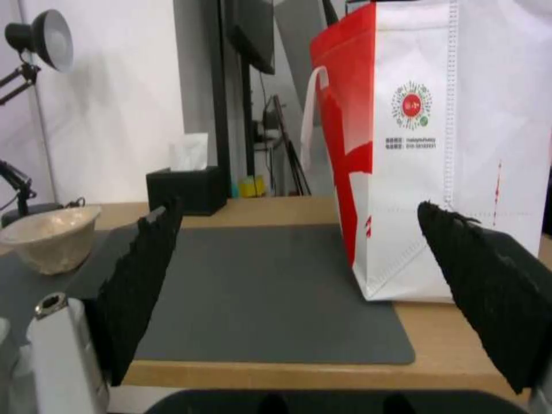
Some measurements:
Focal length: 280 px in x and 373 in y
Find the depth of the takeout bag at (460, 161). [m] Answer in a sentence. It's 0.345 m away.
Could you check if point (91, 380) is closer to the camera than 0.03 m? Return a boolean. False
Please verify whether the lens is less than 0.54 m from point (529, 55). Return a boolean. True
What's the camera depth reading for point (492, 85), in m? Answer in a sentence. The depth is 0.330 m.
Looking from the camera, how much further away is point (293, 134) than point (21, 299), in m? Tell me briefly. 2.659 m farther.
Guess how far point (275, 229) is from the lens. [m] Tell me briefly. Looks like 0.678 m.
